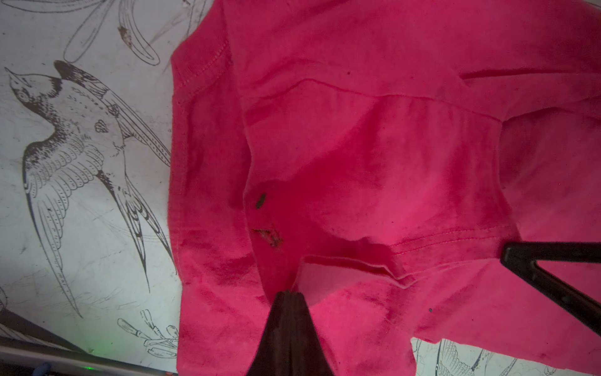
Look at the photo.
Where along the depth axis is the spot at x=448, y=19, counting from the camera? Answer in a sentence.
The spot at x=448, y=19 sits about 0.140 m away.
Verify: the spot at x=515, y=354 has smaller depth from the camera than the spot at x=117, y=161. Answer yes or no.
no
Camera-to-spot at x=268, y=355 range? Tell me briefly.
Looks like 0.061 m.
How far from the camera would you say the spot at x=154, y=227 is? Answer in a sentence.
Its depth is about 0.148 m.
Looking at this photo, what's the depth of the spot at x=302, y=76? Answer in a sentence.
It's roughly 0.133 m from the lens.
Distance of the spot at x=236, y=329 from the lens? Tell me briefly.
Estimated at 0.157 m.
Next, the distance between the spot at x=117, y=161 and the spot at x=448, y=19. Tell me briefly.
Best guess: 0.236 m.
